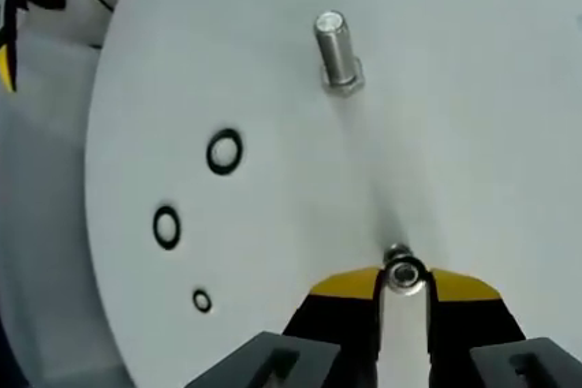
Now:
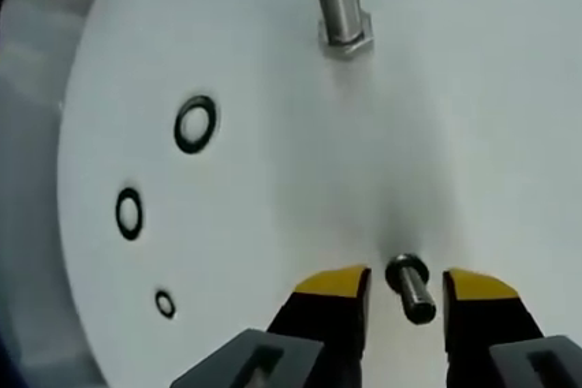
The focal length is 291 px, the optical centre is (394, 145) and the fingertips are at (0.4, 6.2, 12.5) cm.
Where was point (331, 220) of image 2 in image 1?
[339, 229]
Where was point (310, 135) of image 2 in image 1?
[319, 159]
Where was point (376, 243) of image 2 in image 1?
[377, 248]
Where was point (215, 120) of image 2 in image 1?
[242, 148]
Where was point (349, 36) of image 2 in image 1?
[345, 79]
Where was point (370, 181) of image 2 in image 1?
[368, 196]
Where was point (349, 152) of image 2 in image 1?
[350, 172]
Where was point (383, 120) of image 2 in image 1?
[375, 145]
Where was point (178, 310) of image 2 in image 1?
[214, 305]
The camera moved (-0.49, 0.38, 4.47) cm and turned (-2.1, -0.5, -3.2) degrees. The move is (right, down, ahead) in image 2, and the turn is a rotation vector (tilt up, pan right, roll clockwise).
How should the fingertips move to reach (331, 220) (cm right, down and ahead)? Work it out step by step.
In image 1: (339, 229)
Lens distortion: small
Corrected for the turn = (339, 229) rotated by (2.1, 0.5, 3.2) degrees = (338, 214)
Disparity in x = 338 − 331 = 7 px, too small to triangulate
Estimated depth ≈ 13.6 cm
Right of the camera ≈ -3.1 cm
Down from the camera ≈ 3.6 cm
Offset = (right, down, depth) − fingertips = (-3.1, 3.6, 13.6) − (0.4, 6.2, 12.5) = (-3.5, -2.6, 1.1) cm
Between the fingers? no
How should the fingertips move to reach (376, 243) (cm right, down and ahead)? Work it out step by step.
In image 1: (377, 248)
Lens distortion: small
Corrected for the turn = (377, 248) rotated by (2.1, 0.5, 3.2) degrees = (374, 235)
Disparity in y = 235 − 243 = -8 px, too small to triangulate
Estimated depth ≈ 13.4 cm
Right of the camera ≈ -0.9 cm
Down from the camera ≈ 4.7 cm
Offset = (right, down, depth) − fingertips = (-0.9, 4.7, 13.4) − (0.4, 6.2, 12.5) = (-1.3, -1.5, 0.9) cm
Between the fingers? maybe
